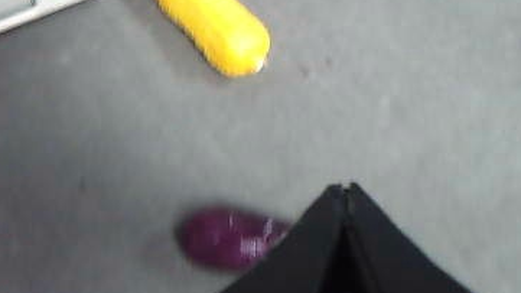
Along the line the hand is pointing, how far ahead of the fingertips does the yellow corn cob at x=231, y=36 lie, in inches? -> 14.5
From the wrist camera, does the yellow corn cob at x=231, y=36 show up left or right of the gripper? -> left
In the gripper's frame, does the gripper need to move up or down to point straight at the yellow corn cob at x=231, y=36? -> down
